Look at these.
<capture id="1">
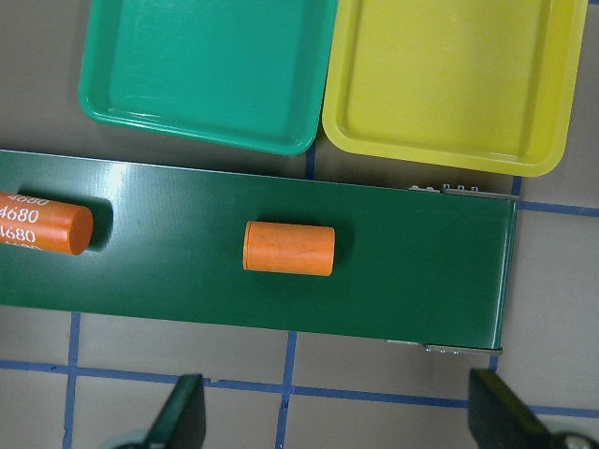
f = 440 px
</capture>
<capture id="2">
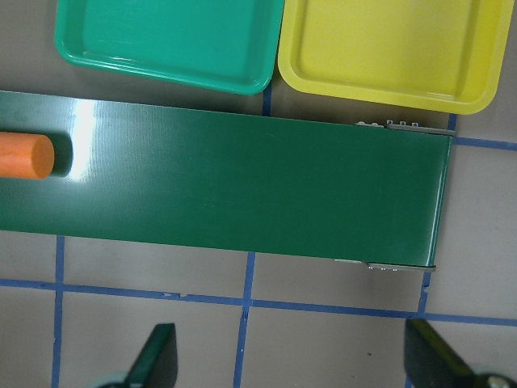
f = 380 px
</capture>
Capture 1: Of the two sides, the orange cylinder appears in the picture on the left.
